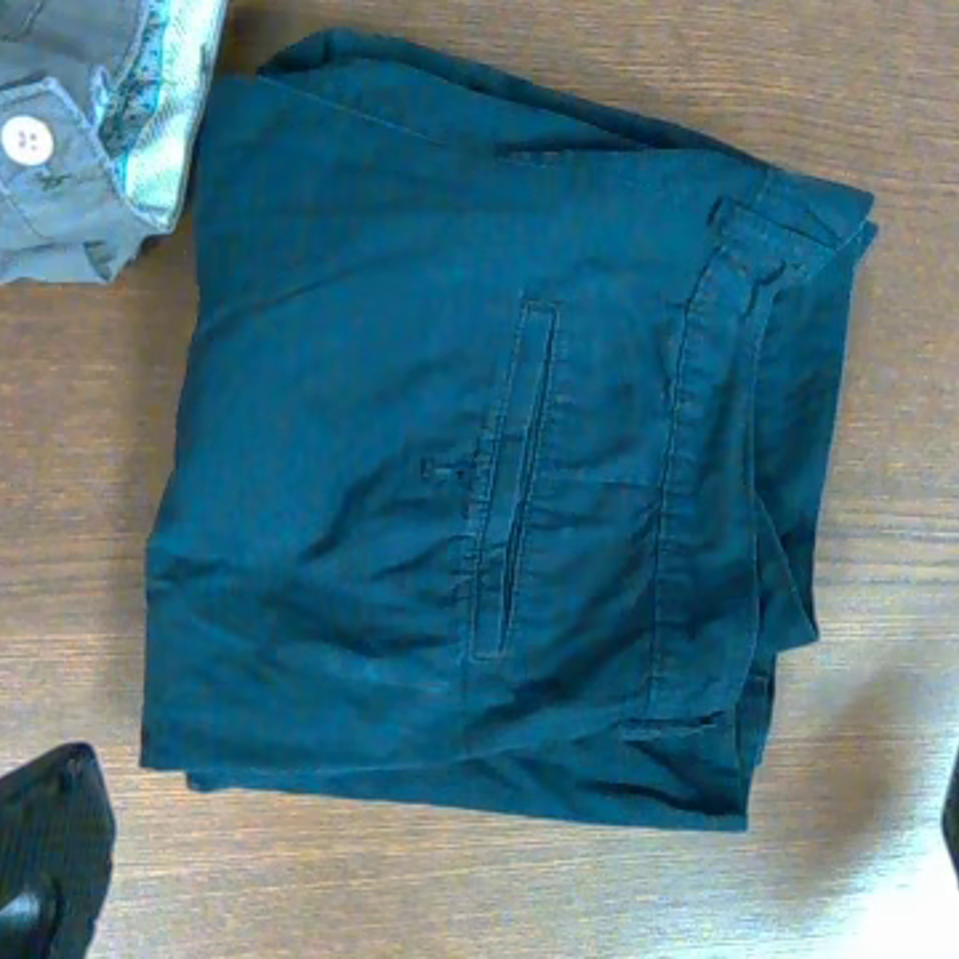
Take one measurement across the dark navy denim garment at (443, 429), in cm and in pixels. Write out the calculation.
Physical size ≈ 25.2 cm
Endpoints: (181, 398), (821, 476)
Size in the image = √((821 - 181)² + (476 - 398)²) = 645 px
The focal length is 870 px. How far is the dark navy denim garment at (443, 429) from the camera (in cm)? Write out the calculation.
Distance = focal length · physical size / size in the image = 870 · 25.2 / 645 = 34.0 cm
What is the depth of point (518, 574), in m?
0.328
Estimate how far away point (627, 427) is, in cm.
33.9
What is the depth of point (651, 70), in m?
0.372
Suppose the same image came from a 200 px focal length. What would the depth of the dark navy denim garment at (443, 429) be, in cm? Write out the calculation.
Distance = focal length · physical size / size in the image = 200 · 25.2 / 645 = 7.8 cm
